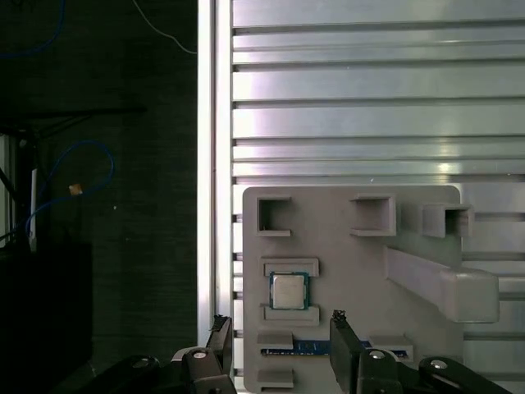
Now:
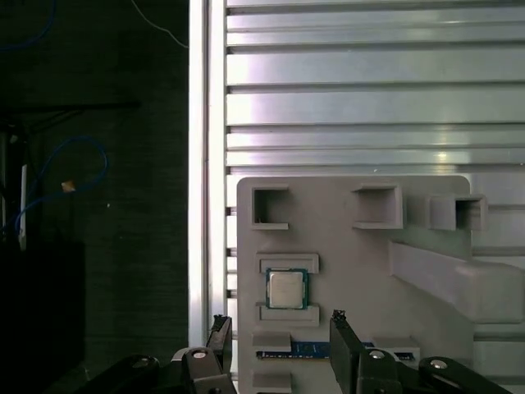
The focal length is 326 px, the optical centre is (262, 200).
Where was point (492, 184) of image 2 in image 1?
[482, 193]
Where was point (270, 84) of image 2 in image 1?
[274, 99]
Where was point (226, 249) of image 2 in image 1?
[233, 254]
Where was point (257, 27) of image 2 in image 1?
[261, 46]
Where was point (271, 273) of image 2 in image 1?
[275, 276]
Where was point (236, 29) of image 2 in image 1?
[242, 49]
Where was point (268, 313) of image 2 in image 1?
[272, 314]
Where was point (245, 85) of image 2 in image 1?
[250, 101]
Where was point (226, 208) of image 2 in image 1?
[233, 215]
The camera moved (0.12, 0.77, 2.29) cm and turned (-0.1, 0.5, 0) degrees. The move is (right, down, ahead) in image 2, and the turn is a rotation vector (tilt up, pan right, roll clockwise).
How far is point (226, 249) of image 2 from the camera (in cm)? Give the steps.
Same point in image 1: (233, 254)
Lens distortion: small
Corrected for the turn = (233, 254) rotated by (0.1, -0.5, 0) degrees = (230, 253)
Parallax in x = 230 - 226 = 4 px, too small to triangulate
Estimated depth ≈ 31.7 cm
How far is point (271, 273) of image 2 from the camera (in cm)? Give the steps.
Same point in image 1: (275, 276)
Lens distortion: small
Corrected for the turn = (275, 276) rotated by (0.1, -0.5, 0) degrees = (272, 275)
Parallax in y = 275 - 273 = 2 px, too small to triangulate
Estimated depth ≈ 29.4 cm
